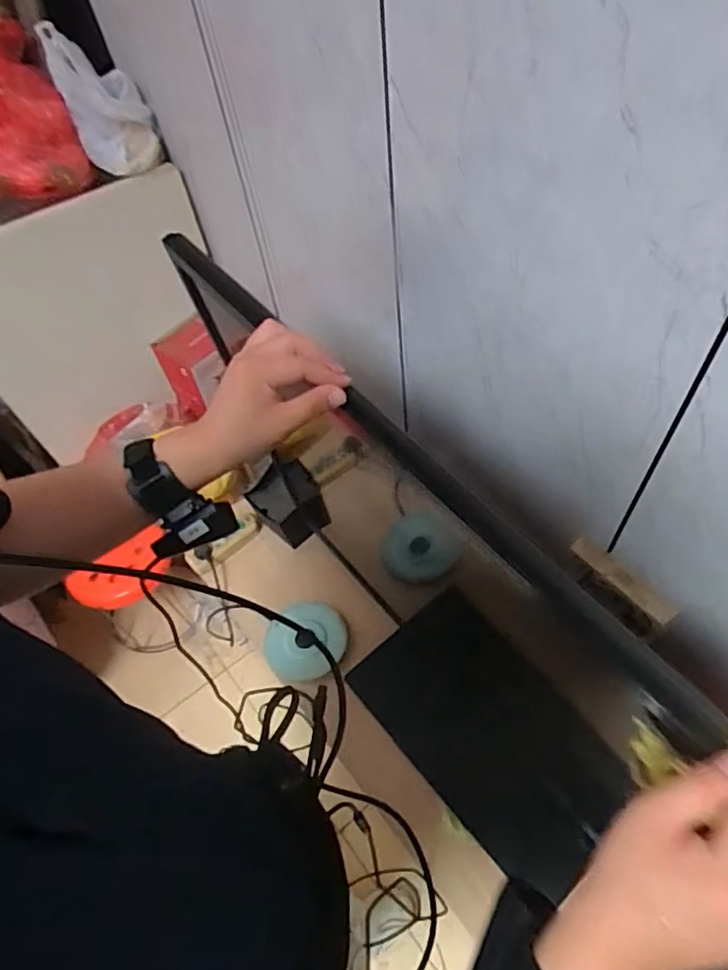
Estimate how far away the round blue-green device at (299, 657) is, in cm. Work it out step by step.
Opposite edges: (263, 643), (349, 643)
Actual size ≈ 16.7 cm
Apparent size = 349 - 263 = 86 px
Focal length ≈ 580 px
Depth = focal length * actual size / apparent size = 580 * 16.7 / 86 = 112.6 cm
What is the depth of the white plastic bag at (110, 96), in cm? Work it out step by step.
Opposite edges: (51, 22), (124, 177)
Actual size ≈ 31.9 cm
Apparent size = sqrt((124 - 51)^2 + (177 - 22)^2) = 171 px
Depth = focal length * actual size / apparent size = 580 * 31.9 / 171 = 108.2 cm
